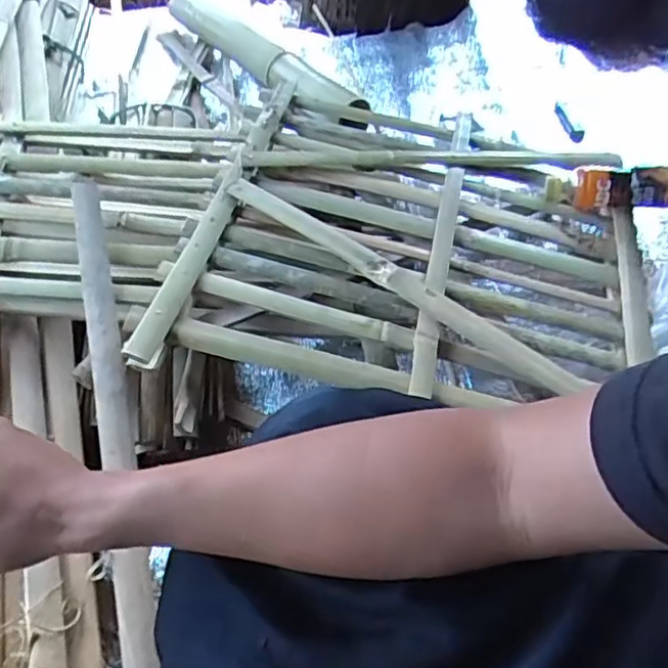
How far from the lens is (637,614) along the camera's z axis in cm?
36.2

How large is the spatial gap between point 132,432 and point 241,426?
115 millimetres

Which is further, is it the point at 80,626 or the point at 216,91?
the point at 216,91

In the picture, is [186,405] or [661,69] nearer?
[186,405]

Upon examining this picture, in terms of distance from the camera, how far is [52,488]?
0.365m

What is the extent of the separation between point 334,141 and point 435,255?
0.744 ft

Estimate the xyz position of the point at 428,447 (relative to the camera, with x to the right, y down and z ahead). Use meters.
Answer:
(0.051, 0.062, 0.360)

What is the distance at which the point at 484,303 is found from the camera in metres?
0.697

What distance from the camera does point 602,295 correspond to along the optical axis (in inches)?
28.97

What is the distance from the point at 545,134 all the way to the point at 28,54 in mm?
812

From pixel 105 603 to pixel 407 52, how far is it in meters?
0.880

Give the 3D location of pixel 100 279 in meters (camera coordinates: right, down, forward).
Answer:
(-0.228, -0.053, 0.630)

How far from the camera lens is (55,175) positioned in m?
0.721

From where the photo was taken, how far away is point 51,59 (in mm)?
949

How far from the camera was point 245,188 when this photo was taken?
72.4 cm

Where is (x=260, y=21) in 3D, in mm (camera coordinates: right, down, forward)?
(-128, -542, 1128)

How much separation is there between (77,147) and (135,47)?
1.310 feet

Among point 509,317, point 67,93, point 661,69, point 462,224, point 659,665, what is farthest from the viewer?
point 661,69

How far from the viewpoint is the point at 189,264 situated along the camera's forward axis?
65.1cm

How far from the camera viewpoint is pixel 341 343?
0.700 meters

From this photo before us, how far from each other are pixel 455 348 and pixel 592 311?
180mm

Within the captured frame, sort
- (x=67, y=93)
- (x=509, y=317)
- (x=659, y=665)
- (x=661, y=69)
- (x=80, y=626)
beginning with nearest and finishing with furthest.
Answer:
(x=659, y=665) → (x=80, y=626) → (x=509, y=317) → (x=67, y=93) → (x=661, y=69)

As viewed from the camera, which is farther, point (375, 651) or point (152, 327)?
point (152, 327)
